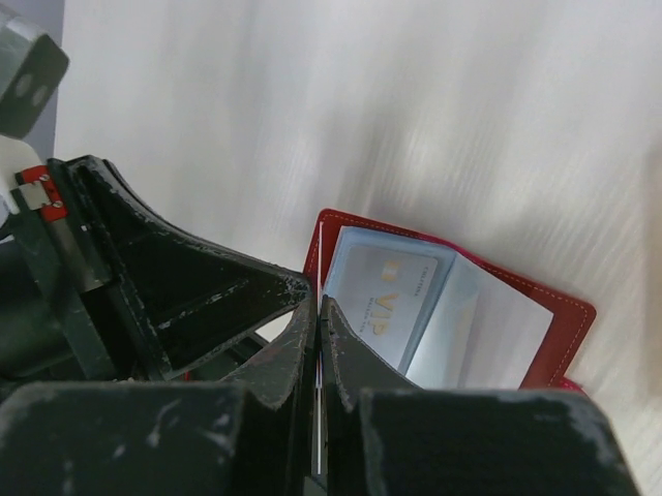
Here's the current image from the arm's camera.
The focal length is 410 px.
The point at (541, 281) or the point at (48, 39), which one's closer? point at (48, 39)
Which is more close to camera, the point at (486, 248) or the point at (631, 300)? point at (631, 300)
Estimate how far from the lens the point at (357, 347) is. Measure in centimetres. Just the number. 9.7
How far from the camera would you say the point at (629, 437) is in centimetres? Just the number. 19.5
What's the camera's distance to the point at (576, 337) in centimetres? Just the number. 20.2
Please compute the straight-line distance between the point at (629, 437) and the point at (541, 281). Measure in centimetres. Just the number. 8.5
